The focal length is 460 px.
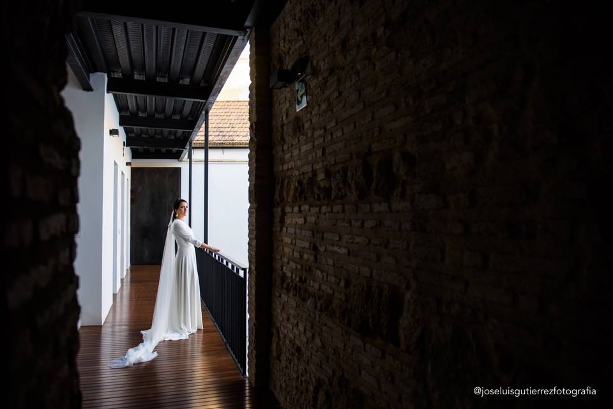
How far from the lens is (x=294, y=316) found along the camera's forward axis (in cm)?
375

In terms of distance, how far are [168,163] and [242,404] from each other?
38.0 feet

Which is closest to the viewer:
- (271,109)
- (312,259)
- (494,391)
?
(494,391)

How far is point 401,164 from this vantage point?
2258 mm

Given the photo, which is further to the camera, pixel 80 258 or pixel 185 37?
pixel 80 258

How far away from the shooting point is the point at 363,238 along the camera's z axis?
2.66m

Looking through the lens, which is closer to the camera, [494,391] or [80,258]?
[494,391]

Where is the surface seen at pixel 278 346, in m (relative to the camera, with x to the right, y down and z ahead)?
(-0.25, 1.29, 4.13)

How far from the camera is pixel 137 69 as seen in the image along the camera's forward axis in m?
6.42

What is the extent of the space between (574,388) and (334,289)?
1.80 metres

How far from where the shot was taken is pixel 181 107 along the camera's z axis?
8500mm

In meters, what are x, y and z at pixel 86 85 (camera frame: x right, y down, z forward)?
(-3.03, -1.63, 6.28)

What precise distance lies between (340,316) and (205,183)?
561 centimetres

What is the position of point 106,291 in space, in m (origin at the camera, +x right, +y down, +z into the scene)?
(-3.08, 1.34, 7.02)

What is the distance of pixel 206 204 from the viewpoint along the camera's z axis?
8008 mm

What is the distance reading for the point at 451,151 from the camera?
74.9 inches

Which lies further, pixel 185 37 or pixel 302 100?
pixel 185 37

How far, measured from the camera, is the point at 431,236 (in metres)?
2.03

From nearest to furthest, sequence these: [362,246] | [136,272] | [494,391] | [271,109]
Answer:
[494,391] < [362,246] < [271,109] < [136,272]

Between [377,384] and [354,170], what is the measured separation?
121 cm

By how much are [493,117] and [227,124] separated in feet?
46.3

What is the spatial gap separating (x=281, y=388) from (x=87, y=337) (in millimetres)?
3261

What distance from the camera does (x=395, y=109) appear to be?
7.66 ft
